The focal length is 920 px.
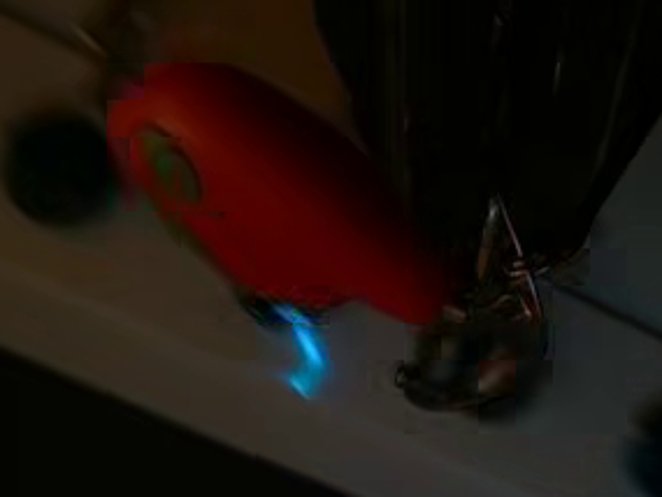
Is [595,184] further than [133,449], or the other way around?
[133,449]

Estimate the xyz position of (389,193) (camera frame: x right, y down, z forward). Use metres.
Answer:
(0.006, -0.005, 0.093)

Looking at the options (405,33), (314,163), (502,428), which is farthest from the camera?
(502,428)

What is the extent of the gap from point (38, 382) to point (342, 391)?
51mm

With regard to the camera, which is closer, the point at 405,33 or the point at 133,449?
the point at 405,33

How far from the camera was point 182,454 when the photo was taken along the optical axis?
0.159m

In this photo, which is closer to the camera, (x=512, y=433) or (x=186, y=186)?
(x=186, y=186)

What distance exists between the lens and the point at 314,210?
0.099 metres

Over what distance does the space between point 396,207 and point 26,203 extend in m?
0.078

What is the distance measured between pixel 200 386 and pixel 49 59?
0.057m

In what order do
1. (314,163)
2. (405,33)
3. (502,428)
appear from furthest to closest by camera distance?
(502,428) > (314,163) > (405,33)

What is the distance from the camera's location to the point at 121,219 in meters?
0.152

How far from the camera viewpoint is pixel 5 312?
0.509 ft

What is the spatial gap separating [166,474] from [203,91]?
83 millimetres

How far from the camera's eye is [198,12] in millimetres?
147

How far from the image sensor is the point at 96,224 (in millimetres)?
152

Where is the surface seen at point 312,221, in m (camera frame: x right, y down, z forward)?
(-0.002, -0.003, 0.101)

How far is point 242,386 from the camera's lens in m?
0.157

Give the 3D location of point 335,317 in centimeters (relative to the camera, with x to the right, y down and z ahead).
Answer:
(0.1, 1.2, 15.4)

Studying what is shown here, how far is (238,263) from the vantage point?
0.415ft

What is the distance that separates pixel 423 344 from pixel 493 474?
0.134 ft

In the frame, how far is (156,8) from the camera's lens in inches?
5.78

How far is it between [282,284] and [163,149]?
3.0 centimetres
